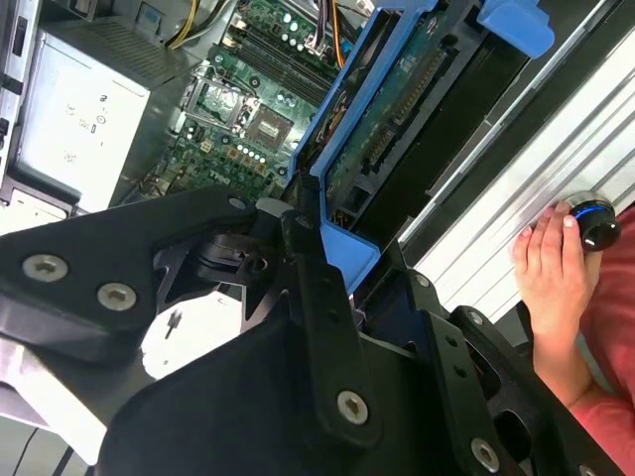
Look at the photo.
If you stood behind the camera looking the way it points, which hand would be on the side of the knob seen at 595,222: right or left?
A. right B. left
A.
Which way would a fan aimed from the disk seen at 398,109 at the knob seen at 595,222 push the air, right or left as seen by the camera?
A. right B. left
A.
